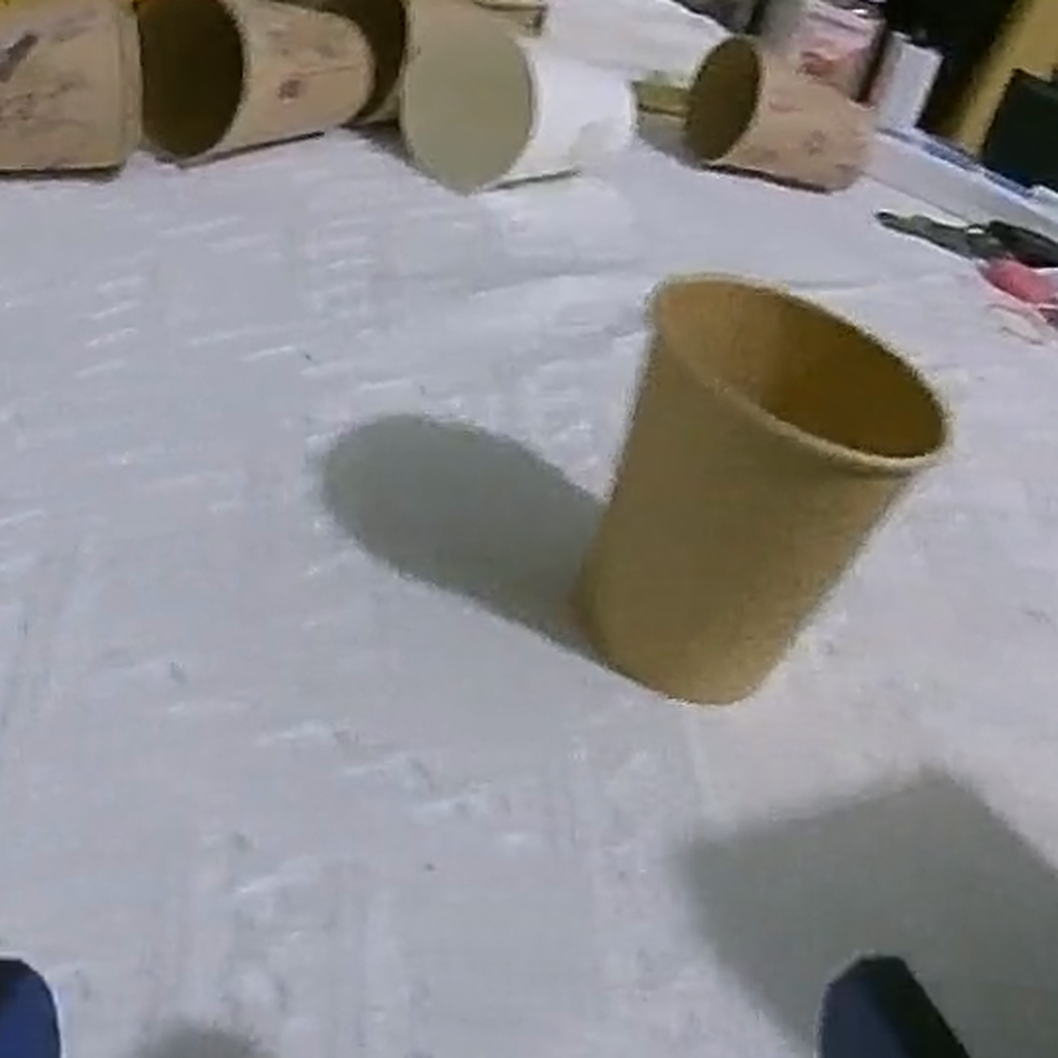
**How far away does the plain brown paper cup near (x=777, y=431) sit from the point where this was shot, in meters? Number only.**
0.216

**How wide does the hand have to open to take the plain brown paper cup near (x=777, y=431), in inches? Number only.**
2.2

